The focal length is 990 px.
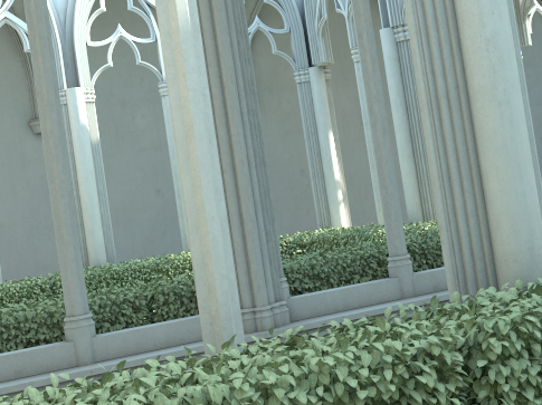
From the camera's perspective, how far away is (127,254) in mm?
22272

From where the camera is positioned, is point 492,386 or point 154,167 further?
point 154,167

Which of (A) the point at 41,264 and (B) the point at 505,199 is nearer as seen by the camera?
(B) the point at 505,199

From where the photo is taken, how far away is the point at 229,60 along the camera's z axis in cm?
964

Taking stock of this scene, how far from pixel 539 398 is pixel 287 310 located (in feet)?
18.4

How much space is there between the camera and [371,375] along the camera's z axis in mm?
4056

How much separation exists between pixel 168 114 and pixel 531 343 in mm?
14489

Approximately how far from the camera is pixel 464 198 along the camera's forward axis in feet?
17.8

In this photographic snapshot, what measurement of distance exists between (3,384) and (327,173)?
11.0 metres

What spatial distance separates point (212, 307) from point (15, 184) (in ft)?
57.0

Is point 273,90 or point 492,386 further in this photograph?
point 273,90

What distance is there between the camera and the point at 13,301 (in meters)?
16.5

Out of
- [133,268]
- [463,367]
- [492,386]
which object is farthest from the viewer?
[133,268]

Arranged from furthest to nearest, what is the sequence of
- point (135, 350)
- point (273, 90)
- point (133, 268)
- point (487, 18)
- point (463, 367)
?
1. point (273, 90)
2. point (133, 268)
3. point (135, 350)
4. point (487, 18)
5. point (463, 367)

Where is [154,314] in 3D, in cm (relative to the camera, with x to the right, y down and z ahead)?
(-114, 110, 1006)

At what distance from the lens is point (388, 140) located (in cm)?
1047

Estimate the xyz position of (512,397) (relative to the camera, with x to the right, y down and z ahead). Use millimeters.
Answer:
(1044, 846, 4262)

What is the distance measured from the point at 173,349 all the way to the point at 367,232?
258 inches

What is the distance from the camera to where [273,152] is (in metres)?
23.5

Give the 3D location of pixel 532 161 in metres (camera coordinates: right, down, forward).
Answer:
(1.50, -0.23, 5.58)

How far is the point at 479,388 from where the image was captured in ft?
14.2

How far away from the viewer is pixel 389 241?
34.3ft

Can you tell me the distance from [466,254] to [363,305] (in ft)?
16.0
